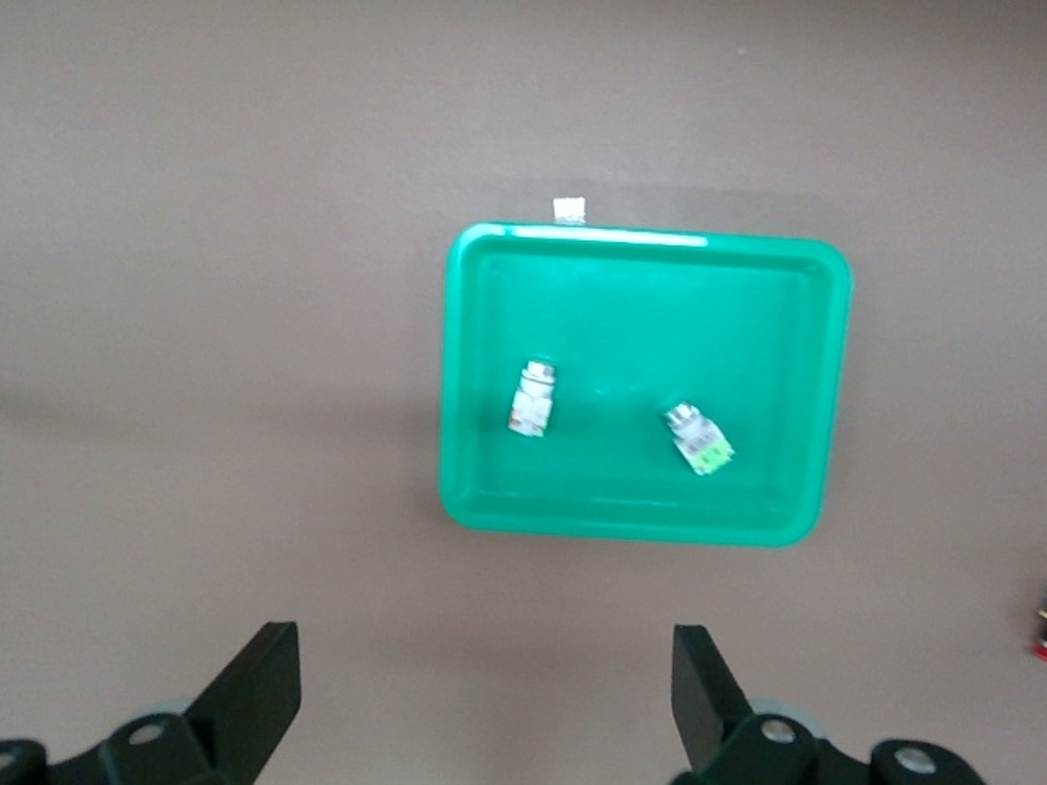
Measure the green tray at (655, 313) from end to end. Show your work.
Real size ≈ 33.2 cm
Edges: (443, 359), (839, 385)
Apparent size = √((839 - 443)² + (385 - 359)²) = 397 px
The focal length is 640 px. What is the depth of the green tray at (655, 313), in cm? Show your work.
Distance = focal length × real size / apparent size = 640 × 33.2 / 397 = 53.5 cm
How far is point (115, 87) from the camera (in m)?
0.53
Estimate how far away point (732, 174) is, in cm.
52.9
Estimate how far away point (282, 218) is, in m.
0.54
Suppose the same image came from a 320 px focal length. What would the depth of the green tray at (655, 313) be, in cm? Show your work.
Distance = focal length × real size / apparent size = 320 × 33.2 / 397 = 26.8 cm
